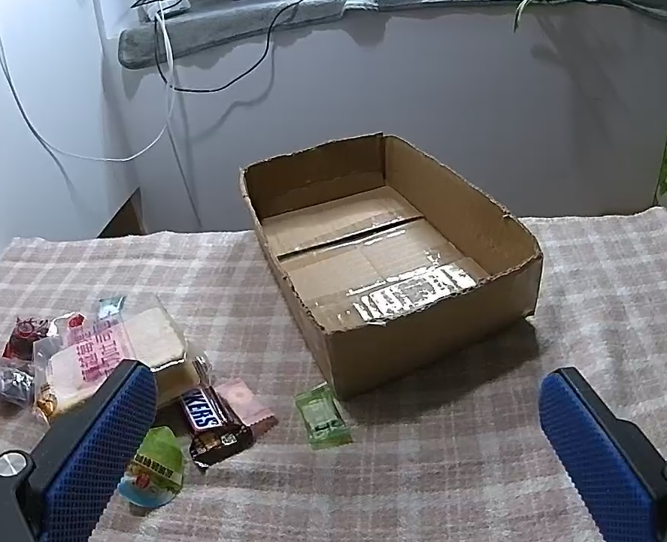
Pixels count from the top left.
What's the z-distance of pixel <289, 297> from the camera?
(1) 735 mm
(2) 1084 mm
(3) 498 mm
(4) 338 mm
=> (4) 338 mm
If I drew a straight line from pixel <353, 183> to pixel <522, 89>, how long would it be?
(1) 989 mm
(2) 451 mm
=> (2) 451 mm
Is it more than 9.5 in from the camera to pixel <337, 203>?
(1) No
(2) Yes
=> (2) Yes
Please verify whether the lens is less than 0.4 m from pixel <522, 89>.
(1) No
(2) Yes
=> (1) No
